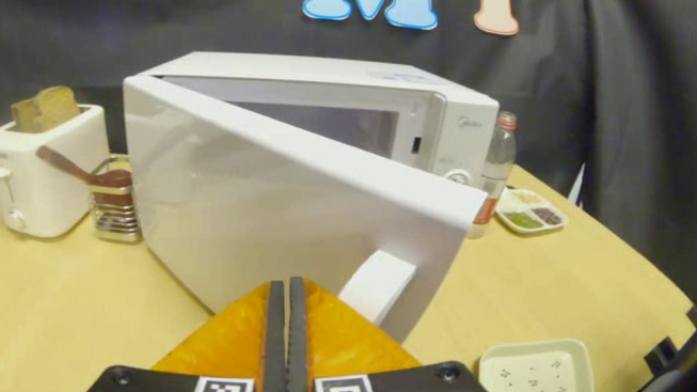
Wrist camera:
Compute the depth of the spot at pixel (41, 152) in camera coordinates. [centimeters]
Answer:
31
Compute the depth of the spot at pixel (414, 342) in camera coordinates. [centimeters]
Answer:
37
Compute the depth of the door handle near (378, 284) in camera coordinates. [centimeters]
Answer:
15
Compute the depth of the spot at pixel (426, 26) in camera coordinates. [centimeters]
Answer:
80
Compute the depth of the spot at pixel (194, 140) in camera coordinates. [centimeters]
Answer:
22
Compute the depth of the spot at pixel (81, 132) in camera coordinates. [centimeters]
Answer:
41
